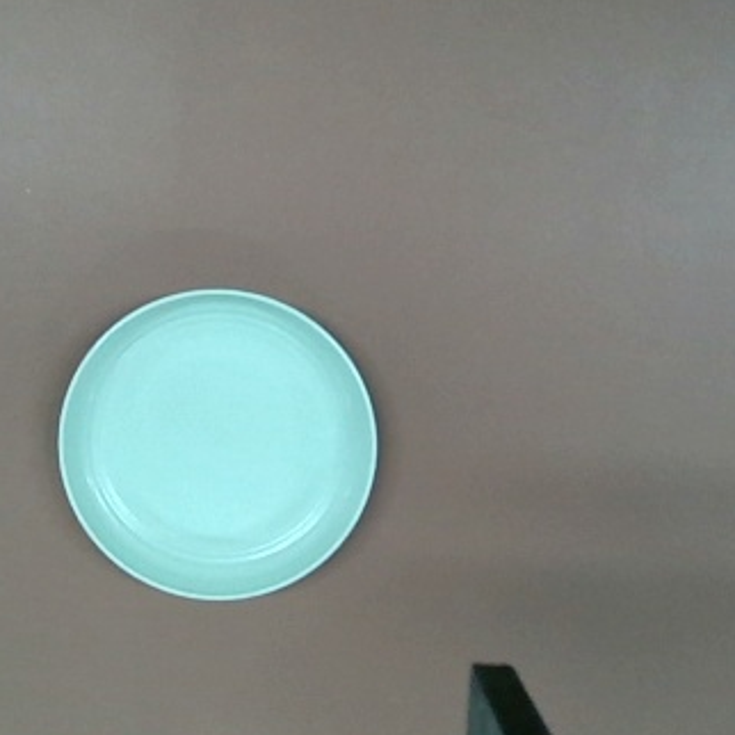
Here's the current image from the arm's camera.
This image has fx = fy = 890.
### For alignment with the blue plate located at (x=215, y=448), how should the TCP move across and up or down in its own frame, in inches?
0.9 in to the left, 1.7 in down

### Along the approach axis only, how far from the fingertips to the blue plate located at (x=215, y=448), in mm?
404 mm

